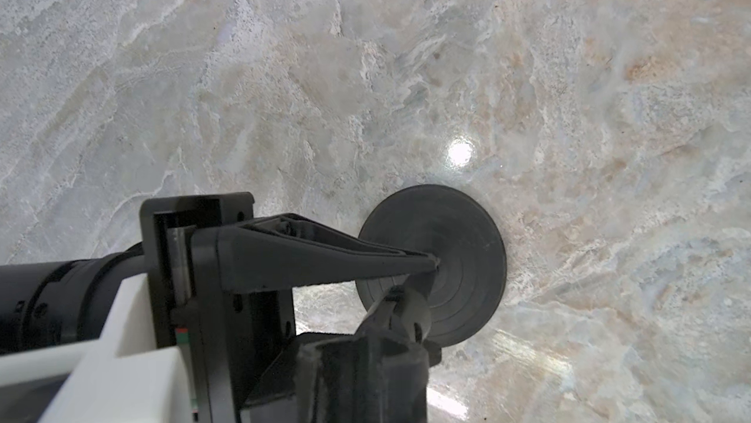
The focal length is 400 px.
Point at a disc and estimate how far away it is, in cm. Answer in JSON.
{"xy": [430, 220], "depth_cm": 29.7}
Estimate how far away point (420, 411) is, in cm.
8.7
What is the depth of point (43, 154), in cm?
34.3
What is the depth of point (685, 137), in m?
0.275
